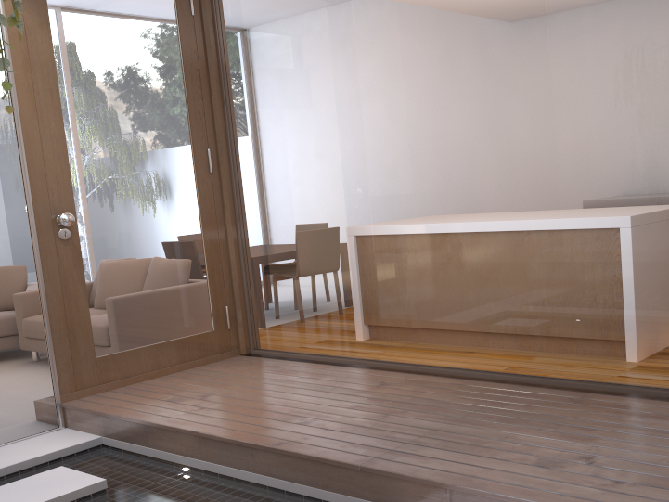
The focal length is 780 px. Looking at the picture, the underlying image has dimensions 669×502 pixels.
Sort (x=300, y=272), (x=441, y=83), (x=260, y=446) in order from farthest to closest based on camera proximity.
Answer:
(x=300, y=272) > (x=441, y=83) > (x=260, y=446)

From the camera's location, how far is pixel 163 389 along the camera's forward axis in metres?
4.75

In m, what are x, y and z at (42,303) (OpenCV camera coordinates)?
(-1.45, 0.28, 4.71)

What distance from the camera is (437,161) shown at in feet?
13.2

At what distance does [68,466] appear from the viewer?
4224mm

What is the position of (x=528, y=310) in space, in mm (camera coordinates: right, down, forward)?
(921, 287, 3694)

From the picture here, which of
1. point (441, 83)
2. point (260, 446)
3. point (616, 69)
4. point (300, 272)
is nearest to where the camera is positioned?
point (616, 69)

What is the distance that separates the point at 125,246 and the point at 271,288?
0.84 m

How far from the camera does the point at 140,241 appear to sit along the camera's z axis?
505cm

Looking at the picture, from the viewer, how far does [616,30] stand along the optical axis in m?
3.16

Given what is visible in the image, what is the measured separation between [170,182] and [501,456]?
10.0 ft

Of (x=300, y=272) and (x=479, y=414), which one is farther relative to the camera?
(x=300, y=272)

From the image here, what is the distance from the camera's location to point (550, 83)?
11.3ft

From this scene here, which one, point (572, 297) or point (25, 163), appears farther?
point (25, 163)

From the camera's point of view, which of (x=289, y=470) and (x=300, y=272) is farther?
(x=300, y=272)

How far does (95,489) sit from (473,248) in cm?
194

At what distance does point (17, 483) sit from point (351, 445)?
1562 mm

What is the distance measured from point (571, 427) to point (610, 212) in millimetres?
968

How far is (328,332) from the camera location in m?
4.85

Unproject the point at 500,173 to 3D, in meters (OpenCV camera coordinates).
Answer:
(0.78, -0.38, 3.73)

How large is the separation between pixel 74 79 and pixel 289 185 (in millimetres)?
1222

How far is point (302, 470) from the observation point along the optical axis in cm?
325

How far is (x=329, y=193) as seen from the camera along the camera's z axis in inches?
185
